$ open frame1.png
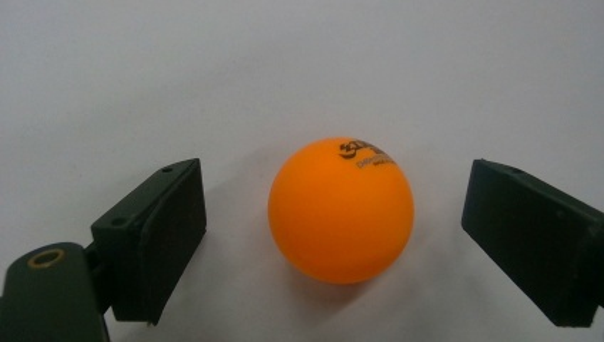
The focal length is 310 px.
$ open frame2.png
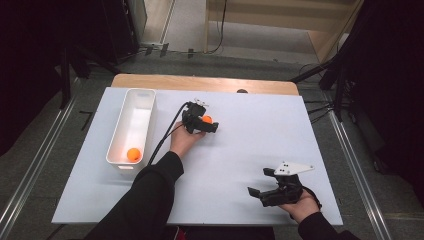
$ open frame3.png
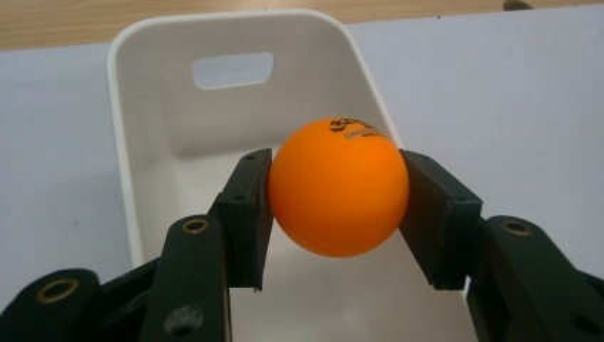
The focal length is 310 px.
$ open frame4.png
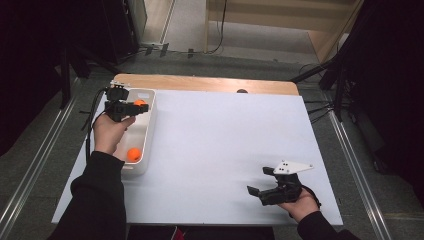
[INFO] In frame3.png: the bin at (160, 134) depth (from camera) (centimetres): 16.8
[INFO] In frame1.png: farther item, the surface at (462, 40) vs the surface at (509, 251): surface at (462, 40)
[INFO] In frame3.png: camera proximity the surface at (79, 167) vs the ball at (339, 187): ball at (339, 187)
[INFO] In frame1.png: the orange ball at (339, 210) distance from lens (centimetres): 7.3
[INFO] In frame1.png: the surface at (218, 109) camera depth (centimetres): 12.3
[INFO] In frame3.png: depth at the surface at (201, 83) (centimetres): 23.1
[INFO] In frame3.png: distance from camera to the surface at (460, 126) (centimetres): 25.6
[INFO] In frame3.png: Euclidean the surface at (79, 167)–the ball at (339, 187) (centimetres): 19.0
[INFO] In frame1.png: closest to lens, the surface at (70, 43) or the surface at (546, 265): surface at (546, 265)
